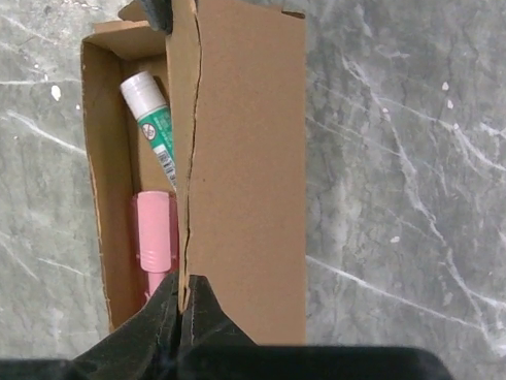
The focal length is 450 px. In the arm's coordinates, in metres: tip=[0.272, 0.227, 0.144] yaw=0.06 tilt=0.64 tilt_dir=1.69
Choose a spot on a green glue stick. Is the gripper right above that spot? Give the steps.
Green glue stick: at (140, 90)
Going straight down, the gripper lands at: (206, 210)
Error right in the picture ~ -0.036 m
Error up in the picture ~ 0.070 m
Picture right, in the arm's axes = (cos(yaw), sin(yaw)) = (cos(0.06), sin(0.06)) = (0.998, 0.060)
Picture up, in the arm's axes = (-sin(yaw), cos(yaw)) = (-0.060, 0.998)
Move = error right * picture right + error up * picture up = -0.036 * (0.998, 0.060) + 0.070 * (-0.060, 0.998) = (-0.040, 0.068) m
Target = tip + move = (0.272, 0.227) + (-0.040, 0.068) = (0.232, 0.295) m
Length of the move = sqrt((-0.040)**2 + 0.068**2) = 0.079 m
Lined up (within 0.02 m)? 0.079 >= 0.02, so no
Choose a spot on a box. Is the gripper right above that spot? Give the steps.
Box: at (228, 62)
Going straight down, the gripper lands at: (206, 210)
Error right in the picture ~ 0.013 m
Error up in the picture ~ 0.075 m
Picture right, in the arm's axes = (cos(yaw), sin(yaw)) = (cos(0.06), sin(0.06)) = (0.998, 0.060)
Picture up, in the arm's axes = (-sin(yaw), cos(yaw)) = (-0.060, 0.998)
Move = error right * picture right + error up * picture up = 0.013 * (0.998, 0.060) + 0.075 * (-0.060, 0.998) = (0.008, 0.076) m
Target = tip + move = (0.272, 0.227) + (0.008, 0.076) = (0.280, 0.303) m
Length of the move = sqrt(0.008**2 + 0.076**2) = 0.076 m
Lined up (within 0.02 m)? 0.076 >= 0.02, so no
